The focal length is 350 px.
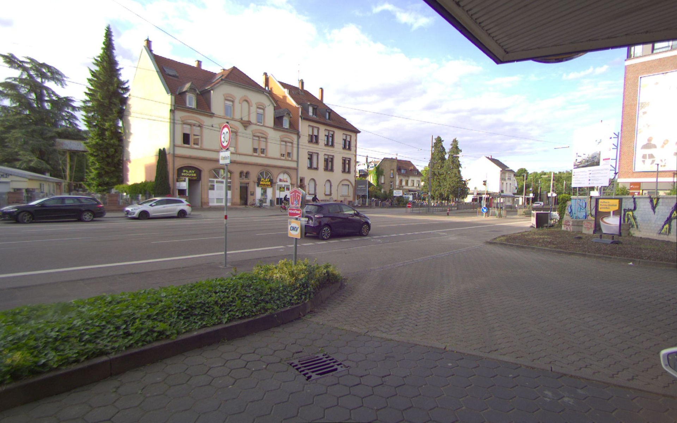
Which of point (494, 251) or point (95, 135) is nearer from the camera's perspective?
point (494, 251)

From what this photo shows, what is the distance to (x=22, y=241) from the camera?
10936 millimetres

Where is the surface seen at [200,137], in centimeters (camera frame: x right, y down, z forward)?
(-1403, -735, 3468)

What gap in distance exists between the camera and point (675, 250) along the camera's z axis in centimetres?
959

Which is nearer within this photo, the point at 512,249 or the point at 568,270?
the point at 568,270

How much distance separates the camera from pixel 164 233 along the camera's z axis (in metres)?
13.8

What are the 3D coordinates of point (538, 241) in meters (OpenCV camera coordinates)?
(6.90, 0.92, 12.13)

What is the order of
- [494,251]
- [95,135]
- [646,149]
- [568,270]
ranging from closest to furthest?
[568,270]
[494,251]
[646,149]
[95,135]

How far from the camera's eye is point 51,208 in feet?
65.6

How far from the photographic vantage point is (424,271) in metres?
8.16

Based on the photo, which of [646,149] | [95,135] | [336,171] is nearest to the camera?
[646,149]

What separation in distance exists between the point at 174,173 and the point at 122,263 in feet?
88.2

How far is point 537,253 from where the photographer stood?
10.4 meters

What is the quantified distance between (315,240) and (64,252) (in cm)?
775

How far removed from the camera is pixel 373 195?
65.1m

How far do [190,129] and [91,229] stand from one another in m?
21.5

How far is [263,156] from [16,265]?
110ft

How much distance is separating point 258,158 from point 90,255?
104 ft

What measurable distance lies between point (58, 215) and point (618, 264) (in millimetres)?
26059

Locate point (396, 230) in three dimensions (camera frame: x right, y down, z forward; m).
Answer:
(2.96, 0.83, 18.50)

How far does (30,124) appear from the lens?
5993cm

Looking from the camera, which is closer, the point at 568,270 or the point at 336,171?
the point at 568,270

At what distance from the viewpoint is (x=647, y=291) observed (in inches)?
235
